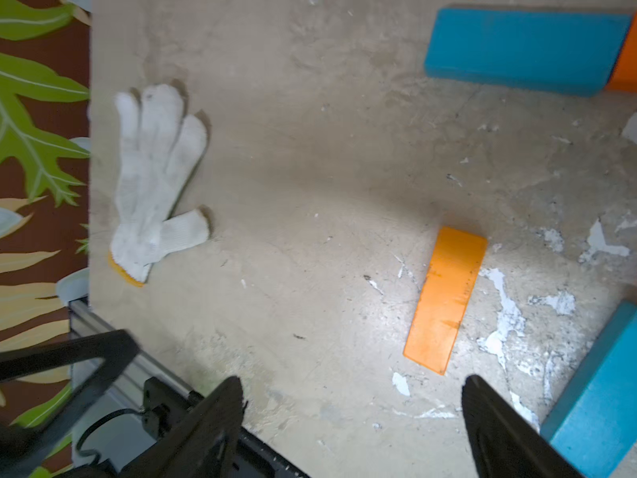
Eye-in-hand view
How deep is the orange block seen at (460, 247) relative to the fingertips, in the gripper's pointing direction in cm? 8.0 cm
Tell me how to nudge the arm so it's aiming right at the orange block seen at (460, 247). Give it in cm. right: 6.5 cm / up: 1.0 cm
